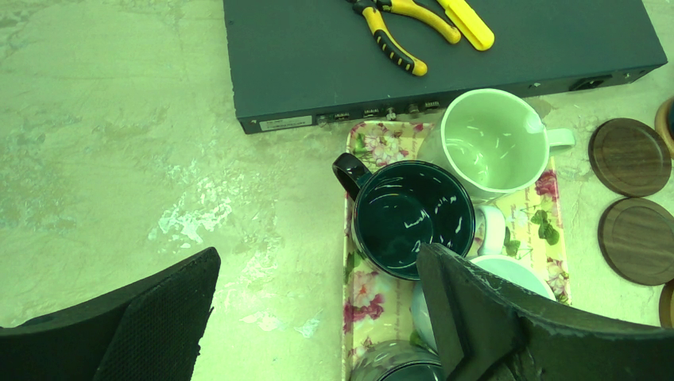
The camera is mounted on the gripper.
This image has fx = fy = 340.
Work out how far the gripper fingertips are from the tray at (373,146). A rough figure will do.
22 centimeters, roughly.
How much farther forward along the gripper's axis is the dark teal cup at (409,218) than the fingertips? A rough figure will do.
Around 12 centimeters to go.
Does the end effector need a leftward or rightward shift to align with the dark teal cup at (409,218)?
Right, I think.
